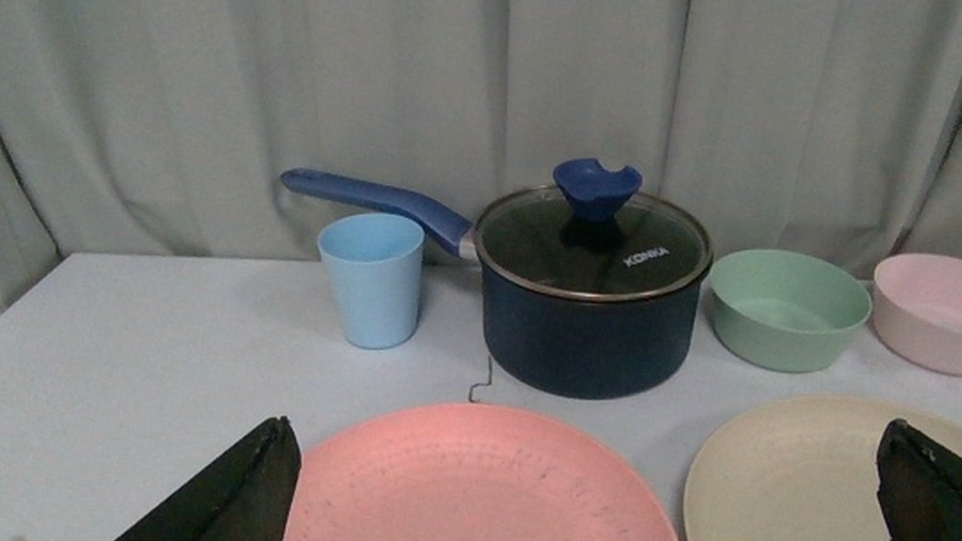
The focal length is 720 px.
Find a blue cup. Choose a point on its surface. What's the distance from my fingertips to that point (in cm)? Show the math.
Where the fingertips would meet: pixel (570, 424), depth ≈ 10.2 cm
Blue cup: pixel (372, 247), depth ≈ 55.1 cm
Forward = object depth - fingertip depth = 55.1 - 10.2 = 44.9 cm
Right of the fingertips ≈ -11.4 cm
Down from the fingertips ≈ -4.2 cm
Straight-line distance = √(forward² + right² + down²) = √(44.9² + (-11.4)² + (-4.2)²) = 46.5 cm
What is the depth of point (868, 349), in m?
0.557
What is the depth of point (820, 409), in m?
0.461
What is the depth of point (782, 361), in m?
0.522
